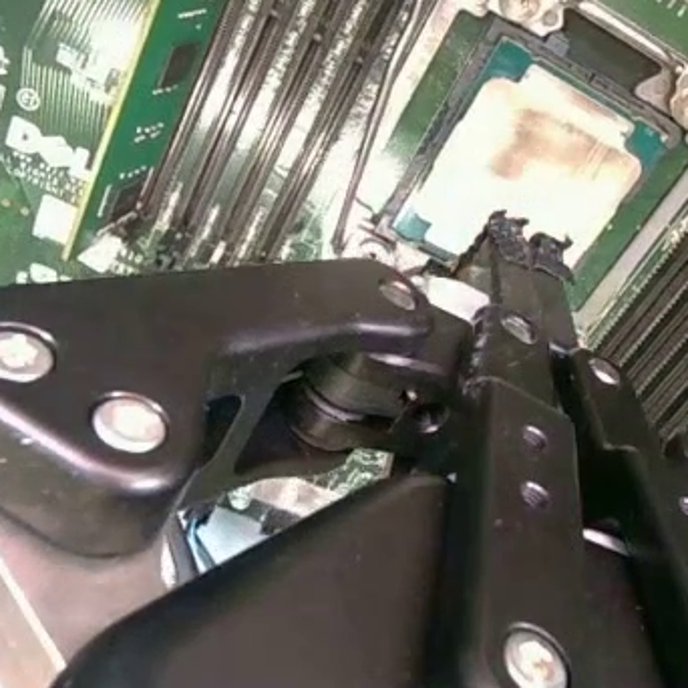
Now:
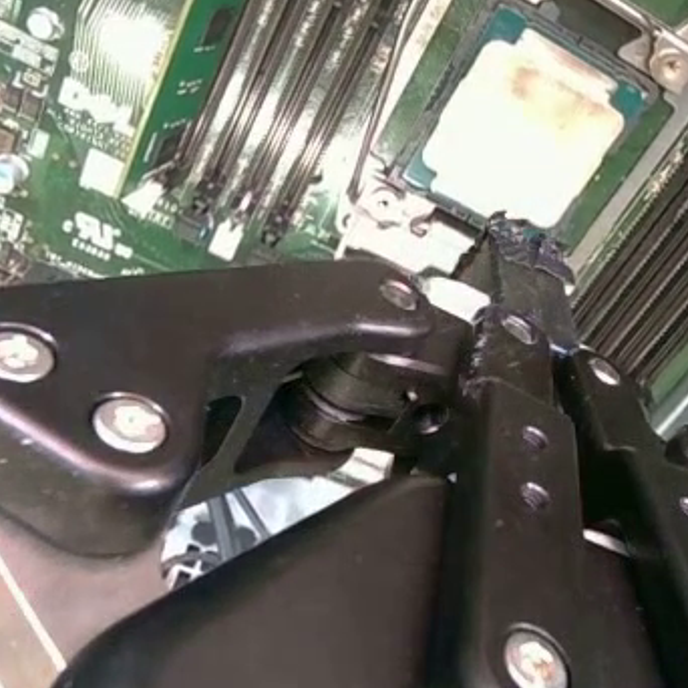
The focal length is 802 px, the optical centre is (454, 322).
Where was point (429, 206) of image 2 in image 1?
[422, 258]
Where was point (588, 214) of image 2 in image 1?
[600, 265]
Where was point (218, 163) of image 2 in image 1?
[186, 212]
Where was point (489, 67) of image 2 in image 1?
[490, 107]
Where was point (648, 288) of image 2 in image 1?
[665, 345]
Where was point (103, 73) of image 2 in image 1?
[56, 111]
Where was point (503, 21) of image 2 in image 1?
[506, 55]
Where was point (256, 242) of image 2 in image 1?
hidden
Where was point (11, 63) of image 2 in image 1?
out of view
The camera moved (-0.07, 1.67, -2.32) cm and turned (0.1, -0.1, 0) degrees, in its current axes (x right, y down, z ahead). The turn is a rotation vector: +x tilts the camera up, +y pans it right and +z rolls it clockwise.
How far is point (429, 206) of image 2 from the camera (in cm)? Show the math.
Match in image 1: (422, 258)
Lens distortion: small
Corrected for the turn = (422, 258) rotated by (-0.1, 0.1, 0) degrees = (423, 259)
Parallax in y = 259 - 206 = 53 px
Pixels from centre = 259 - 322 = -63 px
Depth = (focal length · move down - pixels from centre · move ahead) / parallax = (802 · 1.67 - (-63) · (-2.32)) / 53 = (1339.34 - 146.16) / 53 = 1193.18 / 53 = 22.5 cm
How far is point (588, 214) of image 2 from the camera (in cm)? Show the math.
Match in image 1: (600, 265)
Lens distortion: small
Corrected for the turn = (600, 265) rotated by (-0.1, 0.1, 0) degrees = (601, 266)
Parallax in y = 266 - 214 = 52 px
Pixels from centre = 266 - 322 = -56 px
Depth = (focal length · move down - pixels from centre · move ahead) / parallax = (802 · 1.67 - (-56) · (-2.32)) / 52 = (1339.34 - 129.92) / 52 = 1209.42 / 52 = 23.3 cm
